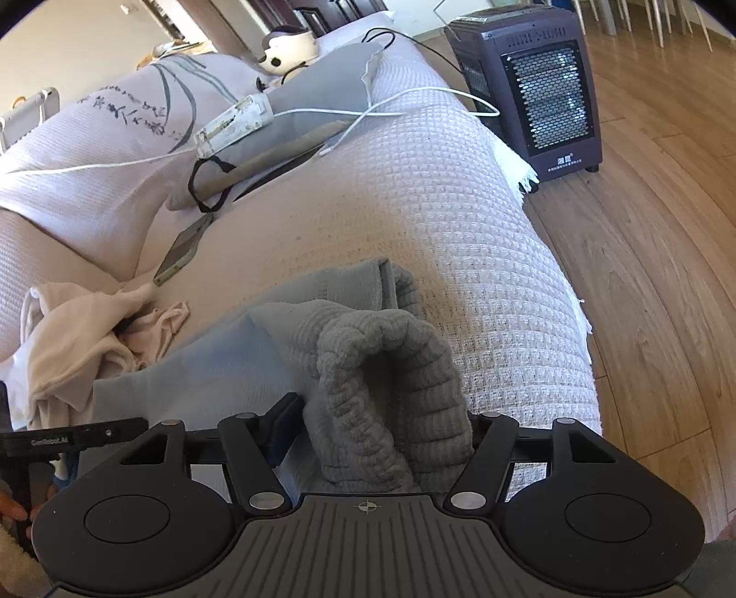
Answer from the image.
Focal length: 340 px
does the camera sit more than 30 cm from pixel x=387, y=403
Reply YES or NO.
NO.

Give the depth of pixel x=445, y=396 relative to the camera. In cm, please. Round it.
10 cm.

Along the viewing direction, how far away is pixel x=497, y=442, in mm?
79 mm.

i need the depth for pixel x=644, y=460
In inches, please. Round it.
14 in.

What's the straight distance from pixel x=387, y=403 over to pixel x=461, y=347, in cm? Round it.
7 cm.

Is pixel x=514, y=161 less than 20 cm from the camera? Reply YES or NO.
NO.

